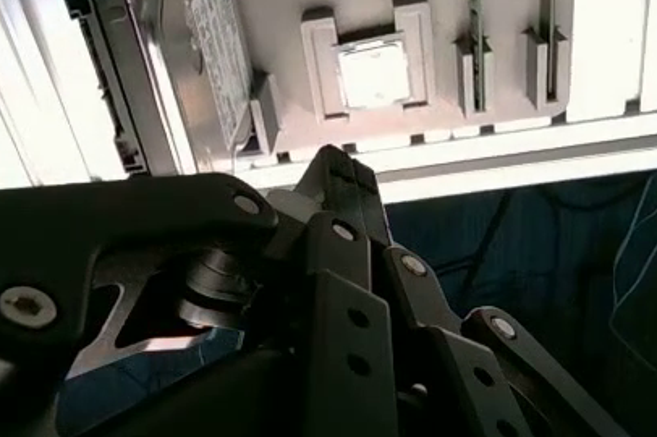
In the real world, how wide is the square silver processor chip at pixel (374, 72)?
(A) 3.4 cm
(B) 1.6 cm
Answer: (A)
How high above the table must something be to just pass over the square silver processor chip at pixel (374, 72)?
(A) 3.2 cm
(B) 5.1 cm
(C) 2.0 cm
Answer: (C)
